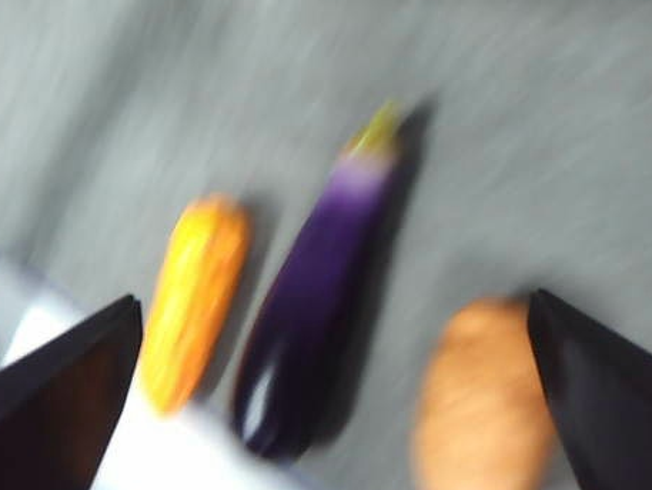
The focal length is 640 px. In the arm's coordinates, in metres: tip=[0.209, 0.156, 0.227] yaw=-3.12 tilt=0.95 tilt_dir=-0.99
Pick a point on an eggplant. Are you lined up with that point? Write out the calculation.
Eggplant: at (294, 346)
Where the gripper would land, going straight down: (616, 379)
Gap right in the image ≈ -0.140 m
Gap up in the image ≈ 0.017 m
Image right, in the arm's axes = (cos(yaw), sin(yaw)) = (cos(-3.12), sin(-3.12)) = (-1.000, -0.022)
Image up, in the arm's axes = (-sin(yaw), cos(yaw)) = (0.022, -1.000)
Move = gap right * image right + gap up * image up = -0.140 * (-1.000, -0.022) + 0.017 * (0.022, -1.000) = (0.140, -0.014) m
New position = tip + move = (0.209, 0.156) + (0.140, -0.014) = (0.349, 0.142) m
Length of the move = sqrt(0.140^2 + (-0.014)^2) = 0.141 m
Lined up (within 0.02 m)? 0.141 >= 0.02, so no
